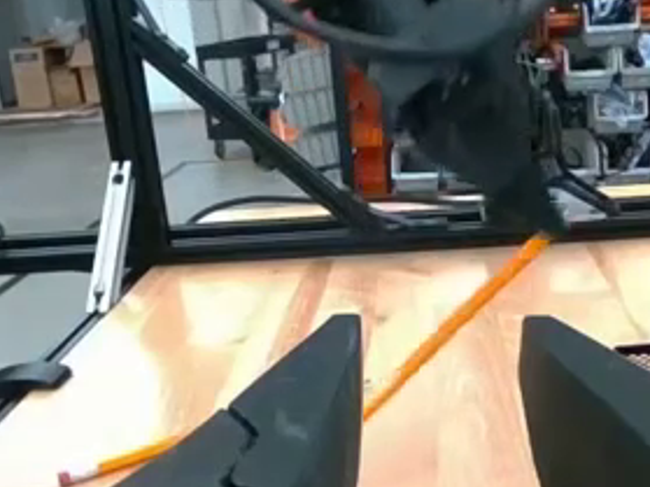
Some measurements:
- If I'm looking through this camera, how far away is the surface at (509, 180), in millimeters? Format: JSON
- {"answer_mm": 329}
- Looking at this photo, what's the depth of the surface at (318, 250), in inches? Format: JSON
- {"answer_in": 28.6}
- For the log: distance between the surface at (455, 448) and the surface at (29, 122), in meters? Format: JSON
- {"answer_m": 5.521}
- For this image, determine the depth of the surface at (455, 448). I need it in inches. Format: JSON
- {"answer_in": 16.1}
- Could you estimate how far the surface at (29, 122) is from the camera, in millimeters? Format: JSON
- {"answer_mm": 5394}
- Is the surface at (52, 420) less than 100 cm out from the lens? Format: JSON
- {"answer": true}
